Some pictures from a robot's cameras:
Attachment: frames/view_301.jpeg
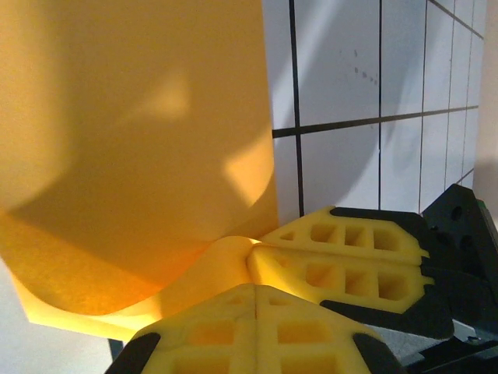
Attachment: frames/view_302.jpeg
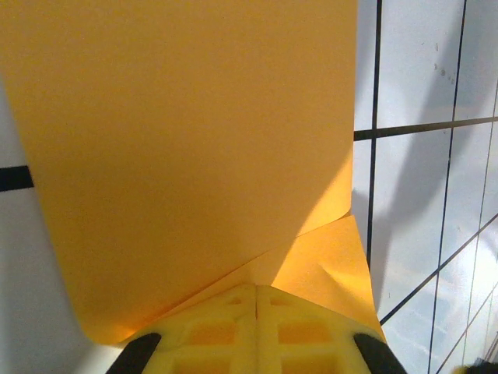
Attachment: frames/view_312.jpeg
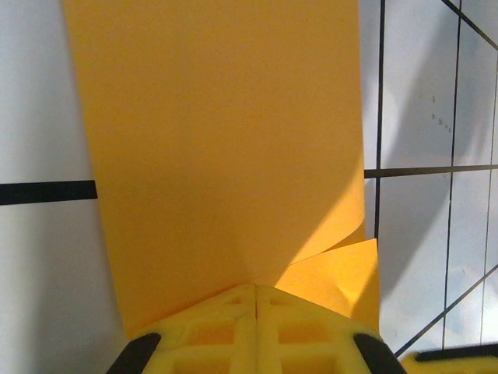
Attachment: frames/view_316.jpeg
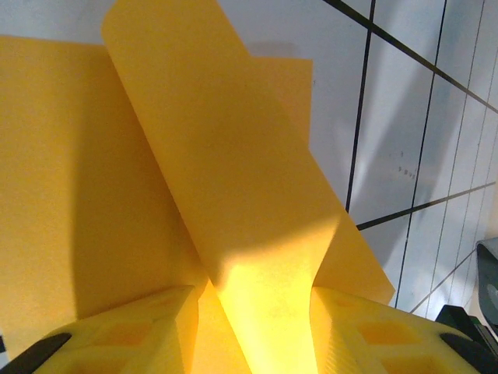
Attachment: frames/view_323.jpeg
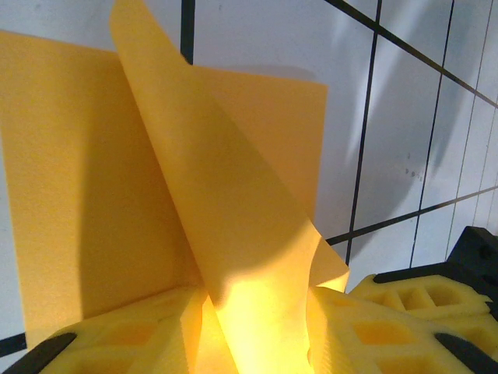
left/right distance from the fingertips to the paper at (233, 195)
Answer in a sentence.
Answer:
Taken left-right from the claw, the paper at (233, 195) is located 0.005 m left.
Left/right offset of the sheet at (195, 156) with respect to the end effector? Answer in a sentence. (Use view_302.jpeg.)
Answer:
Laterally, the sheet at (195, 156) lies away from the gripper tips by 0.014 m left.
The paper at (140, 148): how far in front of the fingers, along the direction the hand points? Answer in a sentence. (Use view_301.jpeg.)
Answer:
The paper at (140, 148) lies ahead of the gripper tips, along the gripper axis, by 0.021 m.
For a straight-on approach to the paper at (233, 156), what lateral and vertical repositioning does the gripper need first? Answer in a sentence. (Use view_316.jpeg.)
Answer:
Getting the TCP in line with the paper at (233, 156) takes 0.005 m left and 0.046 m up.
